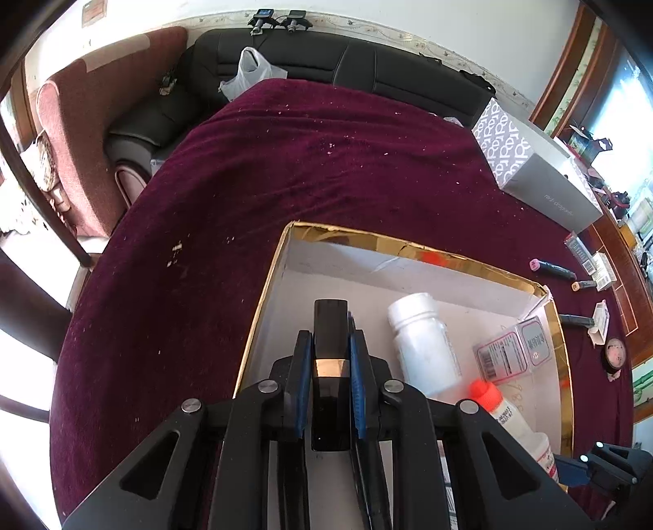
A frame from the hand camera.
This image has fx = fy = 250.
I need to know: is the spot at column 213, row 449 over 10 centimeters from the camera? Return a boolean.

False

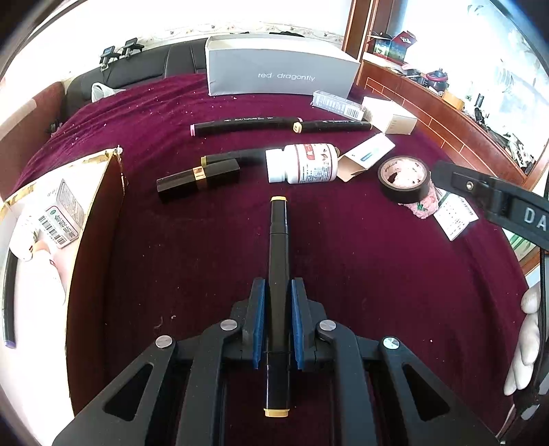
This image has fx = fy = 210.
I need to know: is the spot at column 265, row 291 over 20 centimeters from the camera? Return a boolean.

False

